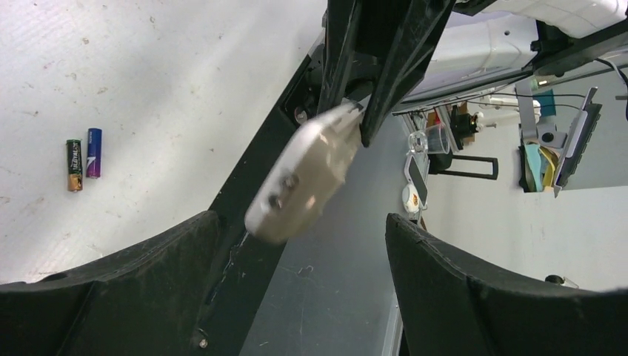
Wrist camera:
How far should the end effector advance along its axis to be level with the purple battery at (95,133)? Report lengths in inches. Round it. 5 inches
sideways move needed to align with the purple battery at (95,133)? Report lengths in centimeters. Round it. left by 19 centimeters
